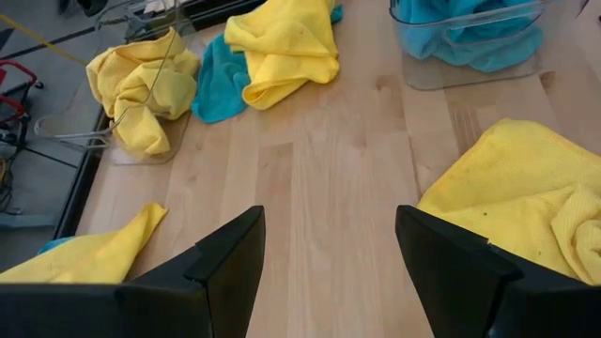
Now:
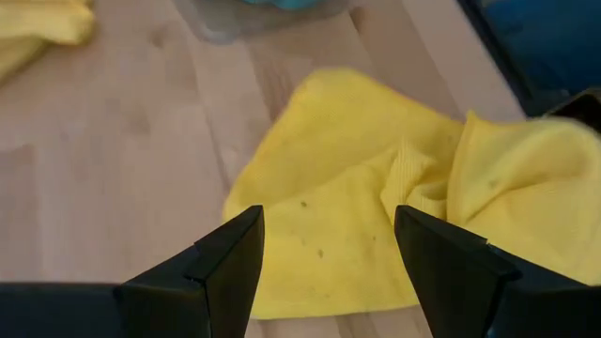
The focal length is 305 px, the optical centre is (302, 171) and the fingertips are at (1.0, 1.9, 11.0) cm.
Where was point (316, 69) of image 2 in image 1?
[504, 118]
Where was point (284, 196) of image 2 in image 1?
[467, 206]
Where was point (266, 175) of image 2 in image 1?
[453, 189]
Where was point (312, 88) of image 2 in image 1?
[498, 132]
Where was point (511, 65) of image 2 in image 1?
out of view
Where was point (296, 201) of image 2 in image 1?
[477, 211]
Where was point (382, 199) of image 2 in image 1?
[552, 224]
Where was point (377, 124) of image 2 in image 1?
[555, 167]
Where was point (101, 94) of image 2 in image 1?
[336, 117]
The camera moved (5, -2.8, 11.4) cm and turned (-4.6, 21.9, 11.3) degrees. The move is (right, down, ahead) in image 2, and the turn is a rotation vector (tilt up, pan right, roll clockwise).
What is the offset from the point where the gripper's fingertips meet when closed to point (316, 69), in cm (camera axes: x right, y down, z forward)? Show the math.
Same point in image 1: (504, 118)
Lens distortion: small
Without the rotation = (504, 118) rotated by (4.6, -21.9, -11.3) degrees = (354, 79)
Shift in x = 354 - 316 = 38 px
Pixels from centre = 354 - 302 = 52 px
Depth = (focal length * move right - pixels from centre * move ahead) / shift = (305 * 5 - 52 * 11.4) / 38 = (1525 - 592.8) / 38 = 932.2 / 38 = 24.5 cm
Right of the camera = (x - centre x) * depth / focal length = (316 - 302) * 24.5 / 305 = 1.1 cm
Down from the camera = (y - centre y) * depth / focal length = (69 - 171) * 24.5 / 305 = -8.2 cm
Offset = (right, down, depth) - fingertips = (1.1, -8.2, 24.5) - (1.0, 1.9, 11.0) = (0.1, -10.1, 13.5) cm
Between the fingers? no
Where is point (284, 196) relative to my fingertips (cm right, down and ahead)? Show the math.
Same point in image 1: (467, 206)
Lens distortion: small
Without the rotation = (467, 206) rotated by (4.6, -21.9, -11.3) degrees = (338, 160)
Shift in x = 338 - 284 = 54 px
Pixels from centre = 338 - 302 = 36 px
Depth = (focal length * move right - pixels from centre * move ahead) / shift = (305 * 5 - 36 * 11.4) / 54 = (1525 - 410.4) / 54 = 1114.6 / 54 = 20.6 cm
Right of the camera = (x - centre x) * depth / focal length = (284 - 302) * 20.6 / 305 = -1.2 cm
Down from the camera = (y - centre y) * depth / focal length = (196 - 171) * 20.6 / 305 = 1.7 cm
Offset = (right, down, depth) - fingertips = (-1.2, 1.7, 20.6) - (1.0, 1.9, 11.0) = (-2.2, -0.2, 9.6) cm
Between the fingers? no
